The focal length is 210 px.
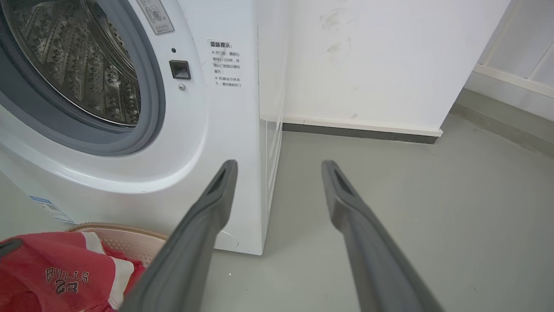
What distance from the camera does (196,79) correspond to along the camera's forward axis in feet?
0.86

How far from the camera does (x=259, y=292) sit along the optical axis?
0.50 meters

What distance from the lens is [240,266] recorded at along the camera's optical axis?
0.54m

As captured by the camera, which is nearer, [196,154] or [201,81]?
[201,81]

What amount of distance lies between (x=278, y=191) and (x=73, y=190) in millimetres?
530

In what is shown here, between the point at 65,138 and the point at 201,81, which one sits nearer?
the point at 201,81

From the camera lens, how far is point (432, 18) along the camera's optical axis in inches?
25.43

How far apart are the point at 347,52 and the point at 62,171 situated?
85.5 centimetres

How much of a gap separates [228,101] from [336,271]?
0.50 meters

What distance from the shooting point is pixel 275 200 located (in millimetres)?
699

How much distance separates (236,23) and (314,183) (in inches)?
24.52

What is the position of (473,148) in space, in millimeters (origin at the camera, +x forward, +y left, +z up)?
(915, -880, 18)

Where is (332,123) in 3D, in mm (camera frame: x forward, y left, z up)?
(916, -245, 127)

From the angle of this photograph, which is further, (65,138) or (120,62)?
(120,62)

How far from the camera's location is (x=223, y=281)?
51.3 centimetres

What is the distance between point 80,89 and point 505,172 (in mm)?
1469

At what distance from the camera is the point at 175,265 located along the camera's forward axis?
62 mm

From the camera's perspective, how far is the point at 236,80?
0.788 feet

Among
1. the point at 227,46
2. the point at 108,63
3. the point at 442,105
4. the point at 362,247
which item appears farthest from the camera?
the point at 442,105

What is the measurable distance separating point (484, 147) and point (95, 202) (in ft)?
4.69

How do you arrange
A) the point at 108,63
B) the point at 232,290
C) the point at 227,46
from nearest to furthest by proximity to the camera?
the point at 227,46 < the point at 232,290 < the point at 108,63

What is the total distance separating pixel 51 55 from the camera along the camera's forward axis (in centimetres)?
46.2

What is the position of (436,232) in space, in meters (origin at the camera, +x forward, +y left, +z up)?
(0.618, -0.479, -0.237)
